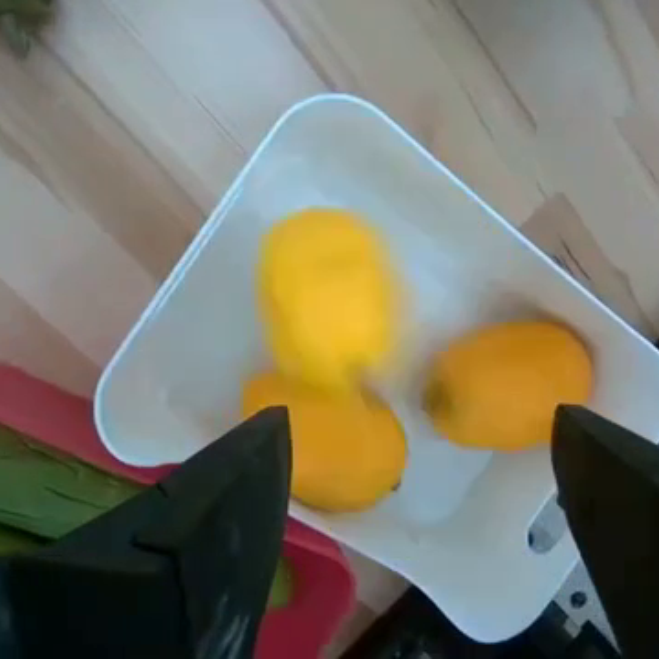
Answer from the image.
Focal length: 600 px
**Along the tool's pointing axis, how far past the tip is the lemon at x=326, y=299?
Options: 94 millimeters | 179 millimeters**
94 millimeters

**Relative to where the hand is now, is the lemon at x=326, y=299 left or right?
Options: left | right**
left

